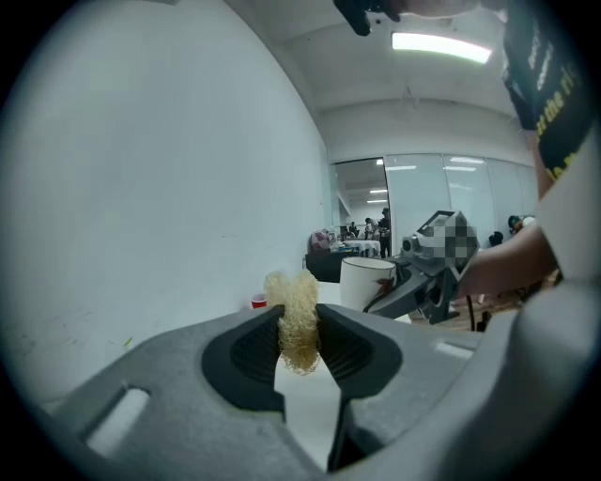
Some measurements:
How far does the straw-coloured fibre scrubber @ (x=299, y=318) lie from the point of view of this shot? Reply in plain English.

The depth of the straw-coloured fibre scrubber @ (x=299, y=318) is 10.1 centimeters.

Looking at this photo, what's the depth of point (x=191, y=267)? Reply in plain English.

The camera sees point (x=191, y=267) at a depth of 34.7 centimeters.

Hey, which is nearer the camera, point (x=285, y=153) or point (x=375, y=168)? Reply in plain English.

Checking point (x=285, y=153) against point (x=375, y=168), the one with less depth is point (x=285, y=153).

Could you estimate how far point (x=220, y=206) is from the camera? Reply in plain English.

Looking through the camera, point (x=220, y=206) is about 44.2 centimeters away.

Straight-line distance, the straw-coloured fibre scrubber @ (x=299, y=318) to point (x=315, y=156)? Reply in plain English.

Between the straw-coloured fibre scrubber @ (x=299, y=318) and point (x=315, y=156), the distance is 173.1 centimeters.

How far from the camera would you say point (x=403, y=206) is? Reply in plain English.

The camera is separated from point (x=403, y=206) by 203.6 centimeters.

